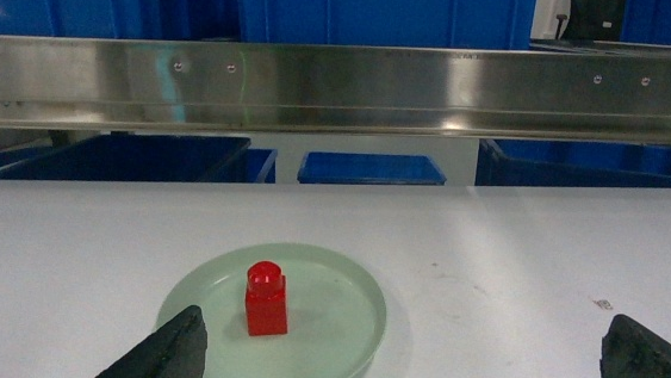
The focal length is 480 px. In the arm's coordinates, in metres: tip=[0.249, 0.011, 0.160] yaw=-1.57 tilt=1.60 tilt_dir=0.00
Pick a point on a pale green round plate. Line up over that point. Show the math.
Pale green round plate: at (335, 301)
Where the gripper would land: below the picture
Gap right in the picture: about -0.029 m
Gap up in the picture: about 0.254 m
Picture right, in the arm's axes = (cos(yaw), sin(yaw)) = (cos(-1.57), sin(-1.57)) = (0.001, -1.000)
Picture up, in the arm's axes = (-sin(yaw), cos(yaw)) = (1.000, 0.001)
Move = gap right * picture right + gap up * picture up = -0.029 * (0.001, -1.000) + 0.254 * (1.000, 0.001) = (0.254, 0.029) m
Target = tip + move = (0.249, 0.011) + (0.254, 0.029) = (0.503, 0.040) m
Distance to move = sqrt(0.254^2 + 0.029^2) = 0.256 m
Lined up already (within 0.02 m)? 0.256 >= 0.02, so no
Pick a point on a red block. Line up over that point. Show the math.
Red block: at (266, 283)
Where the gripper would land: below the picture
Gap right in the picture: about -0.079 m
Gap up in the picture: about 0.213 m
Picture right, in the arm's axes = (cos(yaw), sin(yaw)) = (cos(-1.57), sin(-1.57)) = (0.001, -1.000)
Picture up, in the arm's axes = (-sin(yaw), cos(yaw)) = (1.000, 0.001)
Move = gap right * picture right + gap up * picture up = -0.079 * (0.001, -1.000) + 0.213 * (1.000, 0.001) = (0.213, 0.079) m
Target = tip + move = (0.249, 0.011) + (0.213, 0.079) = (0.462, 0.090) m
Distance to move = sqrt(0.213^2 + 0.079^2) = 0.227 m
Lined up already (within 0.02 m)? 0.227 >= 0.02, so no
